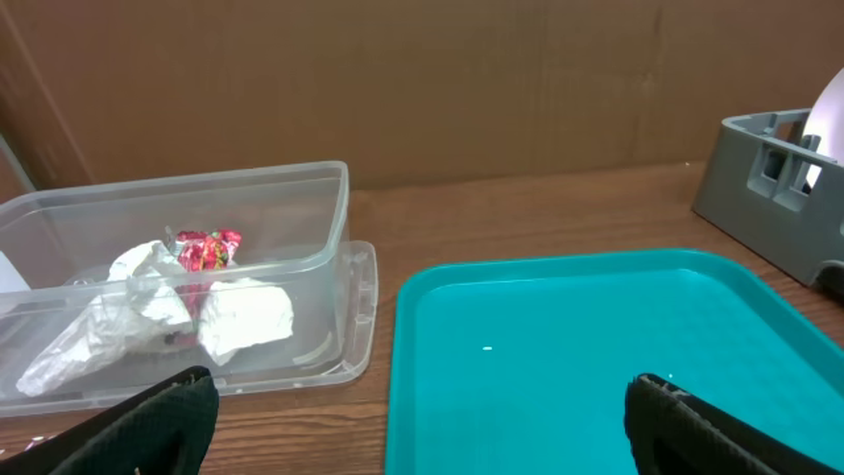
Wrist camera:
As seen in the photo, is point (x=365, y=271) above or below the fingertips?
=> Above
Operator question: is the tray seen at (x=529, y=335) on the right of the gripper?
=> Yes
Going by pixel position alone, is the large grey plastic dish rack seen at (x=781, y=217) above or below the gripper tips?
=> Above
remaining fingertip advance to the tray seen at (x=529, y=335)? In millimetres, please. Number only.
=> 197
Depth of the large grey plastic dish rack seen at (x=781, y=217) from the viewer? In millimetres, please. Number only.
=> 382
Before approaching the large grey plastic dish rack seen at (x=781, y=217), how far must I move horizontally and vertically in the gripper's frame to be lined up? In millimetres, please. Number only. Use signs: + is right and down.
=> 323, 79
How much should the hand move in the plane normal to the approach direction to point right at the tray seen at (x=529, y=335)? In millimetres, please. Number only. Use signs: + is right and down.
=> 83, 144
